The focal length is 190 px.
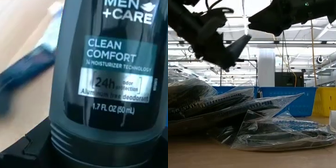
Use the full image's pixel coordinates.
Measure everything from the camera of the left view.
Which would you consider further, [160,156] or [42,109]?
[42,109]

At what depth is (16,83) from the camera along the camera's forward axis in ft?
0.83

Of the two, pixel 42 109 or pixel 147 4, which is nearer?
pixel 147 4

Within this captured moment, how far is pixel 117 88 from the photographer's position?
0.203ft

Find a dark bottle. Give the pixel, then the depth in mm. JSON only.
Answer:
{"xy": [117, 62], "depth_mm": 61}

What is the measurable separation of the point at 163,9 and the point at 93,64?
29 millimetres

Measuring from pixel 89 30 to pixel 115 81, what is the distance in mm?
19

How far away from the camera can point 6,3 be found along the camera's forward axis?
1.302ft

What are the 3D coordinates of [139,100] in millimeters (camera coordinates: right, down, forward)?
(19, 6, 63)

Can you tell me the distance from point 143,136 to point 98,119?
0.057ft

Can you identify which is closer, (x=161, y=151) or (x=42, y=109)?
(x=161, y=151)

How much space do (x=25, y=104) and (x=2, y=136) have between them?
51 mm

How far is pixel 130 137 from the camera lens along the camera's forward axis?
0.210ft

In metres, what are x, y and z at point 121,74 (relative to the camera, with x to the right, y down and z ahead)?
(0.012, -0.003, 0.061)

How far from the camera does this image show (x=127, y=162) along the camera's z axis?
0.217 feet

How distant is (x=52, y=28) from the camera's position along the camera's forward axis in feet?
1.02

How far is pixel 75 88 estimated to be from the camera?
0.06 meters

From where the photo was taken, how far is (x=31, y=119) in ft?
0.79
